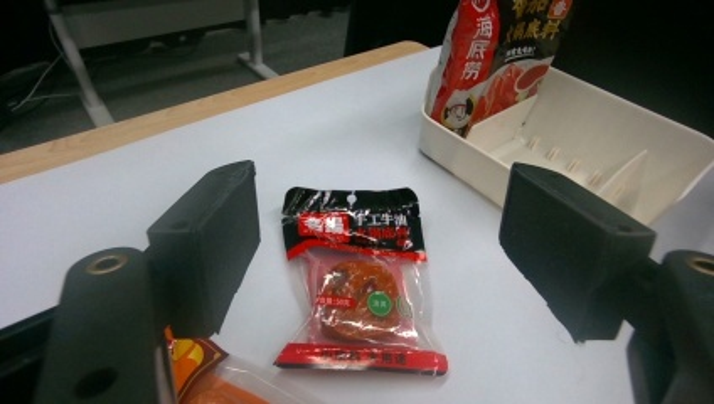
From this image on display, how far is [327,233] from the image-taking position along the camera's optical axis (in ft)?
0.982

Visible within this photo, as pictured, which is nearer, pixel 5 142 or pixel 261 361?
pixel 261 361

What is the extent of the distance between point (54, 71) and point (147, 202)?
189.8cm

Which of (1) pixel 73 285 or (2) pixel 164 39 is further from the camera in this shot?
(2) pixel 164 39

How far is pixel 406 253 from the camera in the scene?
299mm

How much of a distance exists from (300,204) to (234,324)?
0.108 meters

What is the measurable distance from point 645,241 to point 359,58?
0.590 metres

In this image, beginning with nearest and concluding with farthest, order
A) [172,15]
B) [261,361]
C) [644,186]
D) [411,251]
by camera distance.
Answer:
[261,361]
[411,251]
[644,186]
[172,15]

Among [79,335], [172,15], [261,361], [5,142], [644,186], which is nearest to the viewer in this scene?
[79,335]

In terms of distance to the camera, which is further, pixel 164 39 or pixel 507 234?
pixel 164 39

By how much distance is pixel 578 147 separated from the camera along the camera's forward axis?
0.397 meters

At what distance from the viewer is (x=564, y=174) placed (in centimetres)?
41.0

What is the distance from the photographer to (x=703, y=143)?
319mm

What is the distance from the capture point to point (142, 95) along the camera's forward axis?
1622 millimetres

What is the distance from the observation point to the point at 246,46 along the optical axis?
6.832 ft

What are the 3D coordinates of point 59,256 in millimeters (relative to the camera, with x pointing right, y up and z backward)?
(-221, -40, -269)

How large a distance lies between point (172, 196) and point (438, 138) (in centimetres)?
25.8

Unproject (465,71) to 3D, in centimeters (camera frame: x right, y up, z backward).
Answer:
(10.1, 12.2, -33.8)

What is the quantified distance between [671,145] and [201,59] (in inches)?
80.91

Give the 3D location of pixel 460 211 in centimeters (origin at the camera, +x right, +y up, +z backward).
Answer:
(10.0, -0.8, -35.2)

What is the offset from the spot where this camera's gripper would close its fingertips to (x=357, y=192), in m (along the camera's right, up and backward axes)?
(-0.004, 0.004, -0.217)

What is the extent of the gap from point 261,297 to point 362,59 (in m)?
0.460

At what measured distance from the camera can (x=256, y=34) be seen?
1.741 m

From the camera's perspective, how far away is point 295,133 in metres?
0.413

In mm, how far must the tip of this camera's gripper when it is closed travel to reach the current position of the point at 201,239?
52

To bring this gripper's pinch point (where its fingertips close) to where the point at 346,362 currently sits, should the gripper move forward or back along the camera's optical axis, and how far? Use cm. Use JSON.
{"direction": "forward", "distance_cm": 11.7}

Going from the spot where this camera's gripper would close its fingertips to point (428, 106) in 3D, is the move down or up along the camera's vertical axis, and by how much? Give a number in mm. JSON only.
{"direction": "up", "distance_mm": 94}
